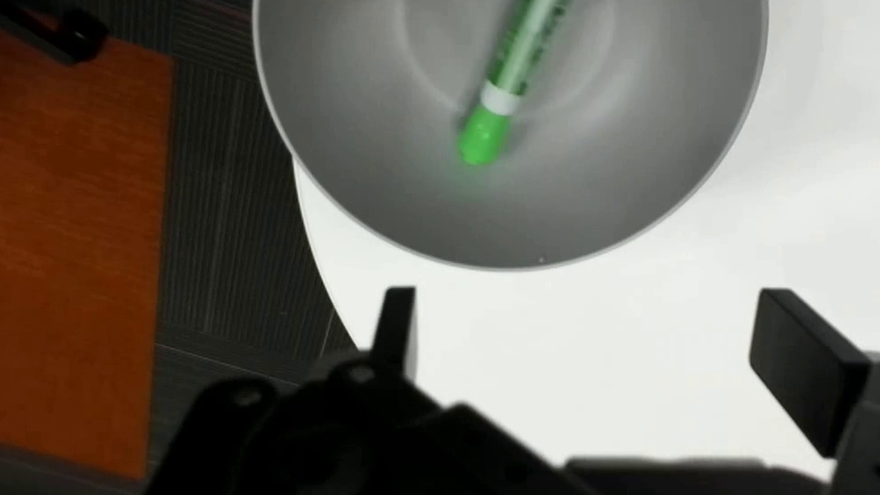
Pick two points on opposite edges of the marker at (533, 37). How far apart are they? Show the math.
Real span ≈ 1.9 cm
Edges: (507, 25), (548, 44)
Apparent span = √((548 − 507)² + (44 − 25)²) = 45 px
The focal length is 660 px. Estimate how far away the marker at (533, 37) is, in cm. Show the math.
Depth = focal length × real span ÷ apparent span = 660 × 1.9 ÷ 45 = 27.9 cm
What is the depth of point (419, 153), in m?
0.294
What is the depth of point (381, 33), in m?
0.281
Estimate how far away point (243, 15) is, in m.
1.036
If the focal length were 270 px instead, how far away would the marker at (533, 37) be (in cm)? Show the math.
Depth = focal length × real span ÷ apparent span = 270 × 1.9 ÷ 45 = 11.4 cm
